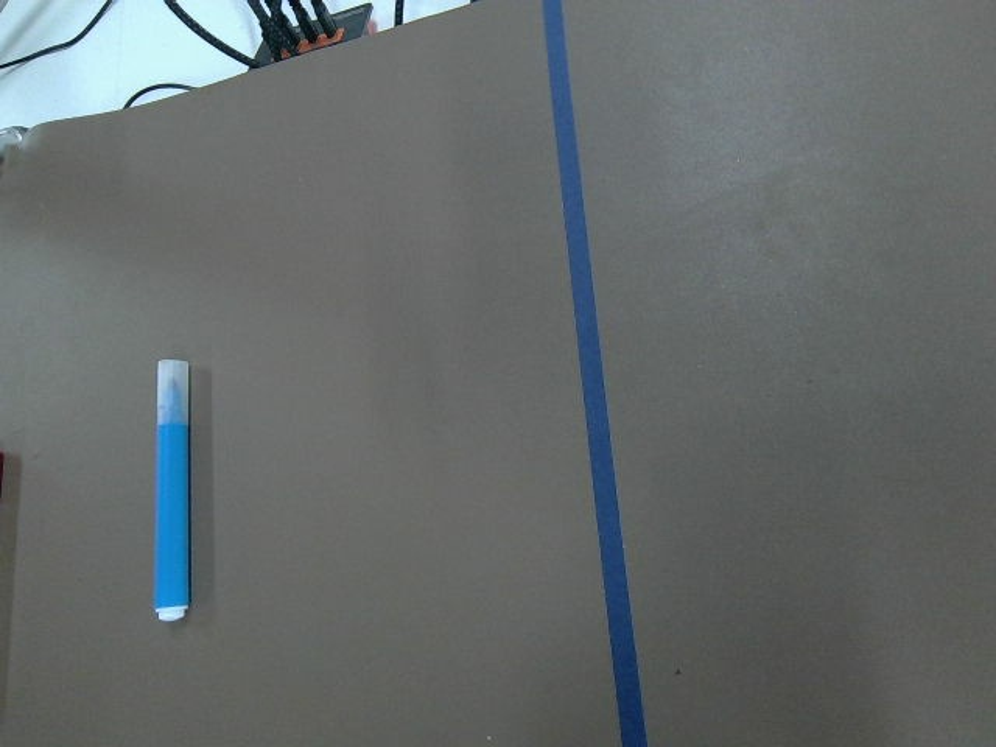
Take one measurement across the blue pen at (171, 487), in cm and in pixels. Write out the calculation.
Actual span ≈ 13.4 cm
Edge pixels: (171, 360), (171, 620)
Apparent span = 620 − 360 = 260 px
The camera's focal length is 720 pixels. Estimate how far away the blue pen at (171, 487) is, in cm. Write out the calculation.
Depth = focal length × actual span ÷ apparent span = 720 × 13.4 ÷ 260 = 37.1 cm
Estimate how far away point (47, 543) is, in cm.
39.8
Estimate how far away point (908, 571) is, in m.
0.274
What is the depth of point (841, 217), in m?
0.311
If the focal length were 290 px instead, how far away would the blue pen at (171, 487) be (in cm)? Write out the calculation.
Depth = focal length × actual span ÷ apparent span = 290 × 13.4 ÷ 260 = 14.9 cm
